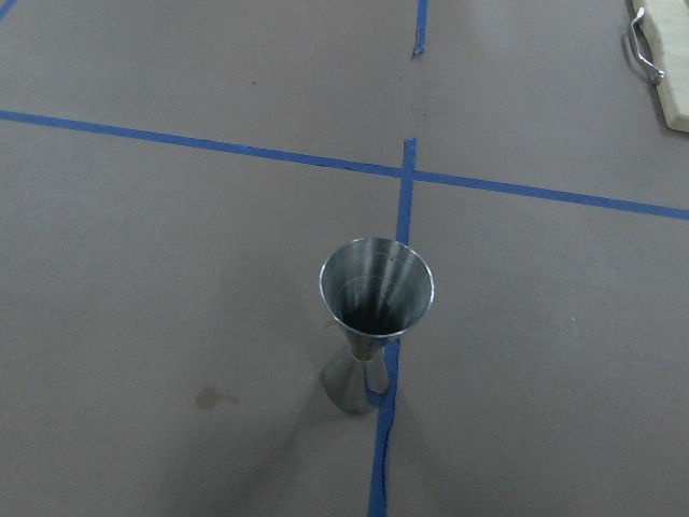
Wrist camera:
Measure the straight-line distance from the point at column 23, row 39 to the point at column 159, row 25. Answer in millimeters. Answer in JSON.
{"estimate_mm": 126}

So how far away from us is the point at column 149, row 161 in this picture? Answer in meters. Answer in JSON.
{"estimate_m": 0.395}

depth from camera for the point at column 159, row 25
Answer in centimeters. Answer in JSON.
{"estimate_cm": 49.1}

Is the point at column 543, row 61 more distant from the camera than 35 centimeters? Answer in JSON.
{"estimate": true}

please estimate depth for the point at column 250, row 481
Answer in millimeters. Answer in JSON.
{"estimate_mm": 272}

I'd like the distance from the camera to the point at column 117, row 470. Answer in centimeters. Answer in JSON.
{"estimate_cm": 27.1}

